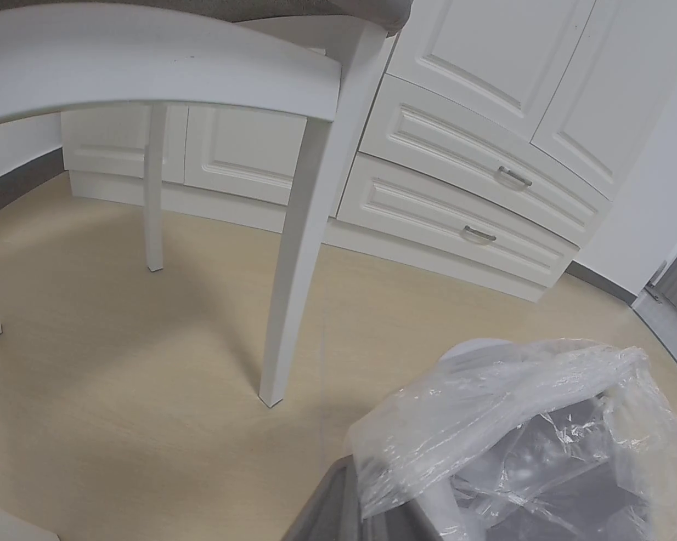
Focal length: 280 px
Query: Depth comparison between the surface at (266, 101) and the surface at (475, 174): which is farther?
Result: surface at (475, 174)
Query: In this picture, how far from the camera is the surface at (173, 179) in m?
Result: 0.669
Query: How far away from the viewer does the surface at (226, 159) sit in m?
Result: 0.653
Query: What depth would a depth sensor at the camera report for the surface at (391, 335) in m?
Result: 0.553
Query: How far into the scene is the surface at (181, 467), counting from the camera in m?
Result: 0.256
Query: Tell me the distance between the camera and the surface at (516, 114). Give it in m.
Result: 0.577
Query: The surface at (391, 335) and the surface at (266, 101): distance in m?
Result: 0.490
